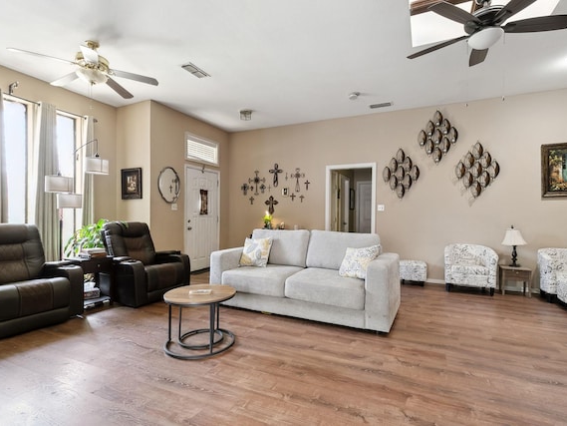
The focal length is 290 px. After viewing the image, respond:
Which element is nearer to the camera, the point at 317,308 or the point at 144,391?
the point at 144,391

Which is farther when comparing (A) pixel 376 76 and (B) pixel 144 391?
(A) pixel 376 76

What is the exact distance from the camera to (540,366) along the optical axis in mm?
2182

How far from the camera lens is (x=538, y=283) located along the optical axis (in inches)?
165

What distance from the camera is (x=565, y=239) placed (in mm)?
4093

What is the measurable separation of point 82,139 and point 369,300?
16.0 ft

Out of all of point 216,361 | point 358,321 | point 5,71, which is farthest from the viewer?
point 5,71

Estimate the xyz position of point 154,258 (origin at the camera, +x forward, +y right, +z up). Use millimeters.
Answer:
(4320, -1865, -668)

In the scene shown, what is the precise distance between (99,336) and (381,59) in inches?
164

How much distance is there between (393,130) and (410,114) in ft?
1.23

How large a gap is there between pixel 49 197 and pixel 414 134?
18.8 feet

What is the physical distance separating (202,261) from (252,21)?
14.8ft

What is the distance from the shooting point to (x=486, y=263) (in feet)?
14.0

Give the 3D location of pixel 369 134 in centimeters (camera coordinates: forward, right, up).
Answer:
(537, 160, 146)

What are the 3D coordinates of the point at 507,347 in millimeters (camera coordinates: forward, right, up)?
(2502, 1976, -1184)

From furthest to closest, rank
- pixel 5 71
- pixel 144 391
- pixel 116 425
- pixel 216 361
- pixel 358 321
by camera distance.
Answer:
pixel 5 71
pixel 358 321
pixel 216 361
pixel 144 391
pixel 116 425

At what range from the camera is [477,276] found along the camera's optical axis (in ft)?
13.5

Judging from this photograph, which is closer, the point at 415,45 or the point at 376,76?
the point at 415,45

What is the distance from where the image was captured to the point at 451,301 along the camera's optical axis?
385cm

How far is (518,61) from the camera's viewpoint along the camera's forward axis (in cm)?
340

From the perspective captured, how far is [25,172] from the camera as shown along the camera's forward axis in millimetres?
4071

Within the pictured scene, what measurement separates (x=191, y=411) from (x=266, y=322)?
4.65ft

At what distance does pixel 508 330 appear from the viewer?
287 cm
